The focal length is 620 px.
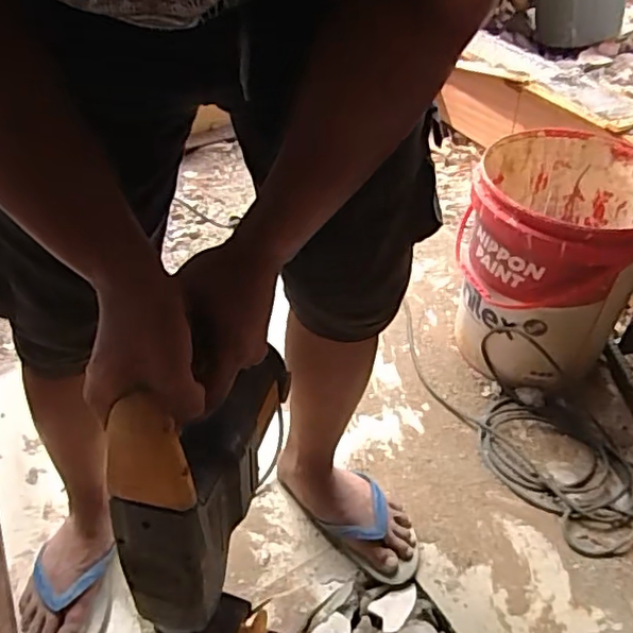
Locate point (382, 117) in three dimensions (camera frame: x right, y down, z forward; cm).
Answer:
(4.6, -13.8, 43.2)

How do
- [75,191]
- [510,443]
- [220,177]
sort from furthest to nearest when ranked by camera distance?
[220,177] → [510,443] → [75,191]

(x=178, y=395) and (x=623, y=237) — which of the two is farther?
(x=623, y=237)

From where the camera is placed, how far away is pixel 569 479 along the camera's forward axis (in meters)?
0.999

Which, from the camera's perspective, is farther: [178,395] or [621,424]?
[621,424]

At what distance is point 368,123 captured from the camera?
1.433 ft

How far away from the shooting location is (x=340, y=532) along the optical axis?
2.895ft

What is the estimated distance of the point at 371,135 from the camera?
43.9 centimetres

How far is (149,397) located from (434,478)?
0.716m

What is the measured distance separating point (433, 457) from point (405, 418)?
0.289 ft

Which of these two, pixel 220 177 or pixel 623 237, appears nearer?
pixel 623 237

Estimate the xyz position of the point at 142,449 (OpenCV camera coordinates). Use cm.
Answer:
(-11.3, 8.7, 40.4)

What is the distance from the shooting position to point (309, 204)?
0.461 metres

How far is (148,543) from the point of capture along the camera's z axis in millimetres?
455

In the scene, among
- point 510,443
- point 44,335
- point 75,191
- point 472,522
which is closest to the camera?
point 75,191

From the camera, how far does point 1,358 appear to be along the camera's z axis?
48.18 inches

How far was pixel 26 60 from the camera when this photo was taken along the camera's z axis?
0.360m

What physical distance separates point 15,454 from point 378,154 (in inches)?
34.99

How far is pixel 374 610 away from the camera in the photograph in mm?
858

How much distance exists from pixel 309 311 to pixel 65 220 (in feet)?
1.021

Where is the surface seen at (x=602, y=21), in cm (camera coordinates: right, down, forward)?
(103.3, -106.3, 223.8)

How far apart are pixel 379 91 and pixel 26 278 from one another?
0.344m

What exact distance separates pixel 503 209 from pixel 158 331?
0.681m
